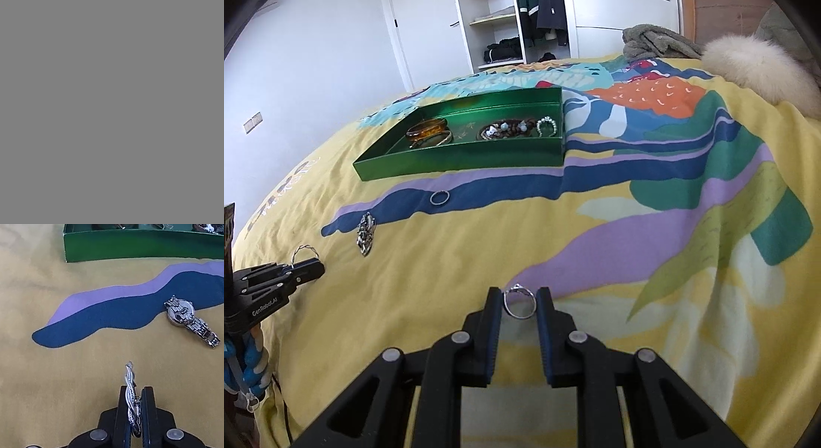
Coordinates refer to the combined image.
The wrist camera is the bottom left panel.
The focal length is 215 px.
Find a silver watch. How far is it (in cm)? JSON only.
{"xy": [188, 320], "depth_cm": 16.4}
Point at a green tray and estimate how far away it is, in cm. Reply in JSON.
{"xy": [166, 247], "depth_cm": 22.3}
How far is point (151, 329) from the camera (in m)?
0.164
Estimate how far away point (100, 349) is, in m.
0.149
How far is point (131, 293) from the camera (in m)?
0.186
